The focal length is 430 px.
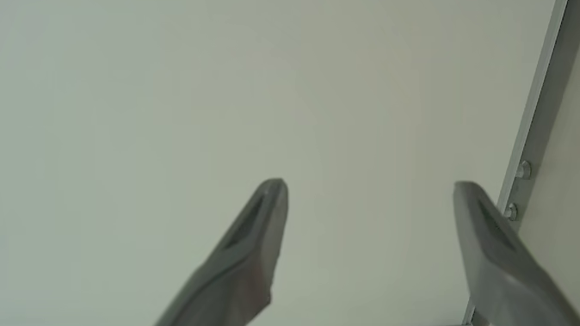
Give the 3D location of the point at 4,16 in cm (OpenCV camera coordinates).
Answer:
(-37.8, -19.6, 61.2)

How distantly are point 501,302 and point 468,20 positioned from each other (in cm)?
62.1

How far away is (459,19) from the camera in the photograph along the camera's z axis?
1.966ft

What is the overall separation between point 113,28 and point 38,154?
0.240 m

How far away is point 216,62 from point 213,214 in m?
0.271

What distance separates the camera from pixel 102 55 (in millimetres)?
638

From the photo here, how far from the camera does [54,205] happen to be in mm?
753

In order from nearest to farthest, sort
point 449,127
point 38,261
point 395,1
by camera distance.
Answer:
point 395,1 → point 449,127 → point 38,261

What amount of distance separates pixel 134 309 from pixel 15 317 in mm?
221

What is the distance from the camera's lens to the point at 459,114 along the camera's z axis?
673mm

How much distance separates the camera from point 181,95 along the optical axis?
2.185 feet

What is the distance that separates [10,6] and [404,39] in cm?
54.2

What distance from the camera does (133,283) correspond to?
840 mm

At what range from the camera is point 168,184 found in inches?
29.04

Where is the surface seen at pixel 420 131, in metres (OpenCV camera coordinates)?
(0.221, -0.054, 0.689)

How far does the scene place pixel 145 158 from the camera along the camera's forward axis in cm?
71.5

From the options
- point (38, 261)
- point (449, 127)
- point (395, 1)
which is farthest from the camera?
point (38, 261)

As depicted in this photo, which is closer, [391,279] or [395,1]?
[395,1]

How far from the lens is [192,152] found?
710 millimetres

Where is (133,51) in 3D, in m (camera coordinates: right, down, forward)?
(-0.218, -0.159, 0.633)

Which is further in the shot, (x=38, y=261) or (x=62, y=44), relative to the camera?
(x=38, y=261)

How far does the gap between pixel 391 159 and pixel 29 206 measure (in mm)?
604

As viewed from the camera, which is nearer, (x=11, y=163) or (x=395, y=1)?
(x=395, y=1)
